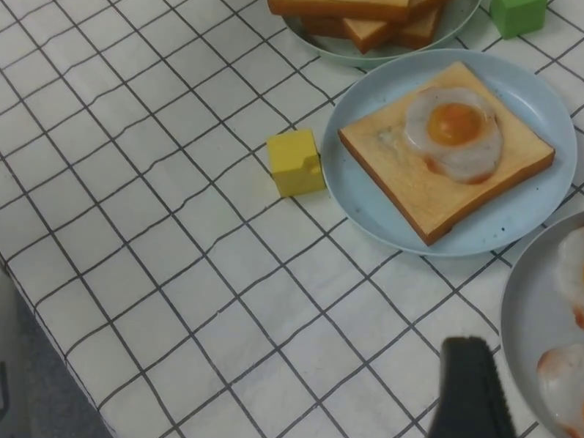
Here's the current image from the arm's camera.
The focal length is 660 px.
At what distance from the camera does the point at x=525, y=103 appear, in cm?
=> 50.8 centimetres
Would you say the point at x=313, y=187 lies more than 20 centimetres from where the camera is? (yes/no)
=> Yes
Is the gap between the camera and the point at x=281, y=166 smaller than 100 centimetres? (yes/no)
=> Yes
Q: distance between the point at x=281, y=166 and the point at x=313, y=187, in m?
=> 0.033 metres
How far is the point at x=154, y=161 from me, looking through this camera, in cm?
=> 55.4 centimetres
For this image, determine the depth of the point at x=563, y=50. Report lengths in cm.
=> 53.1 centimetres
